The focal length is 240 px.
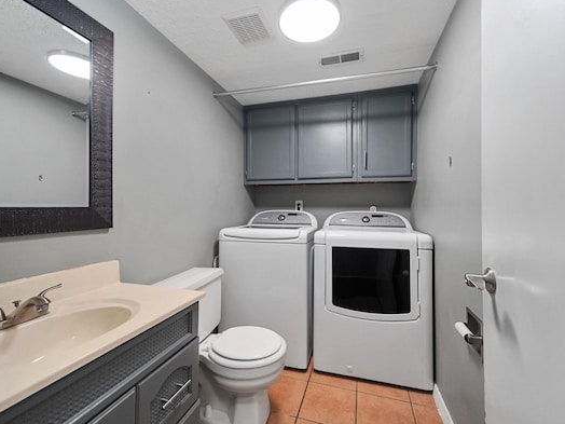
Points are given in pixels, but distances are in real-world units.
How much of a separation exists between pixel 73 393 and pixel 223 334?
0.92 metres

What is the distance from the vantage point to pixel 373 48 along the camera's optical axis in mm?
1661

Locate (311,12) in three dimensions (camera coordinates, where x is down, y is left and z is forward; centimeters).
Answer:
(-105, -15, 129)

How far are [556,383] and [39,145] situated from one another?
164 cm

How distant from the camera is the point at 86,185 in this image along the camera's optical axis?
1.14 metres

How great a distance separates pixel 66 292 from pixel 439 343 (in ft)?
6.78

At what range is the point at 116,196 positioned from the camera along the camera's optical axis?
127 centimetres

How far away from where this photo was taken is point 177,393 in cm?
95

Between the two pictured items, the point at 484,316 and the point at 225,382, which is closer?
the point at 484,316

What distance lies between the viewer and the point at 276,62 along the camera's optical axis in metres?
1.83

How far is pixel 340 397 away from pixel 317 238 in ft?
3.57

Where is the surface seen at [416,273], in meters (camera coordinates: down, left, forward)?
(0.43, -0.94, 1.64)

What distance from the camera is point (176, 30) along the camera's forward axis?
1537 mm

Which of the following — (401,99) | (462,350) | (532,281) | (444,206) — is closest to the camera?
(532,281)

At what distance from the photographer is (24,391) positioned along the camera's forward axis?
1.67 feet

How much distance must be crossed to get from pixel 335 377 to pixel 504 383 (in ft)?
5.01

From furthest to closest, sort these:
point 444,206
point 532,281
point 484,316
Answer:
point 444,206 > point 484,316 > point 532,281

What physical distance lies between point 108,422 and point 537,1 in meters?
1.40

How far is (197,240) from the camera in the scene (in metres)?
1.87

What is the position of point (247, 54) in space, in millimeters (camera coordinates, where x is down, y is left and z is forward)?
(-1120, 245, 1748)

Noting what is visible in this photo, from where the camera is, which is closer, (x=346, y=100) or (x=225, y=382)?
(x=225, y=382)

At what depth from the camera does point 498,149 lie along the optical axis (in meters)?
0.57

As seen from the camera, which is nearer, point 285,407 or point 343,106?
point 285,407
